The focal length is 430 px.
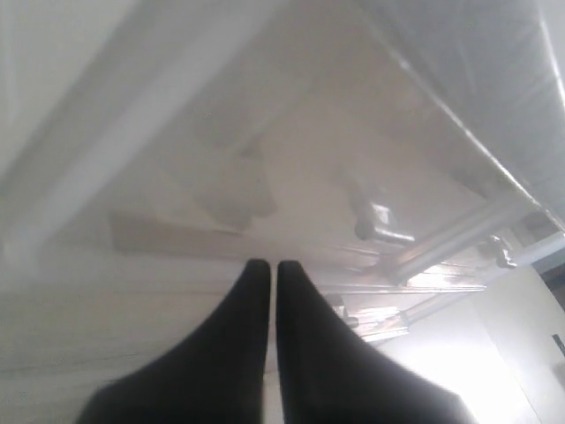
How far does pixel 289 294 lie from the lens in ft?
0.312

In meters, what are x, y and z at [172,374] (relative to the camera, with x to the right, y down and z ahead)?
(-0.015, 0.026, 0.062)

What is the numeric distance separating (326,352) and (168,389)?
0.087 feet

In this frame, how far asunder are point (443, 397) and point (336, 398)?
14 millimetres

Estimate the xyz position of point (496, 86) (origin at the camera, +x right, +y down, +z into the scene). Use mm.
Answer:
(42, -21, 85)

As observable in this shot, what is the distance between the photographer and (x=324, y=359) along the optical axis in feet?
0.224

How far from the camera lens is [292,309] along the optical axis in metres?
0.089

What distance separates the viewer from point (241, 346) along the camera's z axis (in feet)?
0.239

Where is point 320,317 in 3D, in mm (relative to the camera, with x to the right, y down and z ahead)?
(8, 25, 86)

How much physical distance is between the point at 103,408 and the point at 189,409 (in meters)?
0.010

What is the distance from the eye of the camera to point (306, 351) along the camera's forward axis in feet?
0.237

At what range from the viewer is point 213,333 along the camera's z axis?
77mm

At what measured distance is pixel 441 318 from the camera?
663mm

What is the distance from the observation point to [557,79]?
89 millimetres

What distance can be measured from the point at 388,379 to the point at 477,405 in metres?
0.615

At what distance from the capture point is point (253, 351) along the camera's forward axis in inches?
2.90
